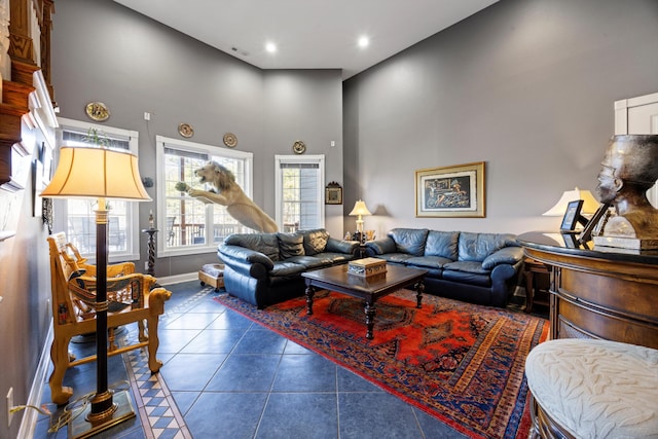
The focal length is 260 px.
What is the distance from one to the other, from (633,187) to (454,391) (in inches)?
57.2

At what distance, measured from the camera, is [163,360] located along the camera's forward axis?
2.05 m

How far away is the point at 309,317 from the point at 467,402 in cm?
165

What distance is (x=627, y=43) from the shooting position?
299 cm

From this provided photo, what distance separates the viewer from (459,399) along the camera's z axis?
63.1 inches

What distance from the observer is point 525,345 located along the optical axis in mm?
2227

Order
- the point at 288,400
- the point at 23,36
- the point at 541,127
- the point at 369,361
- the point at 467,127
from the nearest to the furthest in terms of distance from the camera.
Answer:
1. the point at 23,36
2. the point at 288,400
3. the point at 369,361
4. the point at 541,127
5. the point at 467,127

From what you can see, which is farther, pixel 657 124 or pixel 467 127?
pixel 467 127

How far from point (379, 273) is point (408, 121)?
3485 millimetres

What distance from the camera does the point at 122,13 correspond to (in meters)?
3.96

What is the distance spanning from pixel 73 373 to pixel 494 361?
3146mm

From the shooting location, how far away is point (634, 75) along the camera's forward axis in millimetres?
2949

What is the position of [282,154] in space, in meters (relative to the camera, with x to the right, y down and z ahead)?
(-1.04, -1.43, 5.73)

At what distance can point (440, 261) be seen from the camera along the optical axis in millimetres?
3764

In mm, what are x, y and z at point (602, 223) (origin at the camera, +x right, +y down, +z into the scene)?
(1403, 21, 1325)

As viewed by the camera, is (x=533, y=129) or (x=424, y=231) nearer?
(x=533, y=129)

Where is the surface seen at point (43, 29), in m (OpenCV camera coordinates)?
(-2.47, -1.65, 2.24)

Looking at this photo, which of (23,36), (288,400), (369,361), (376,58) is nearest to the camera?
(23,36)

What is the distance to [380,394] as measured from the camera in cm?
165

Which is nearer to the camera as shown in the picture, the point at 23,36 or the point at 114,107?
the point at 23,36

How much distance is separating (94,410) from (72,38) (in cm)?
464

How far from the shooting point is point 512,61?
3.88 meters

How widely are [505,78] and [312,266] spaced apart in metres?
4.06
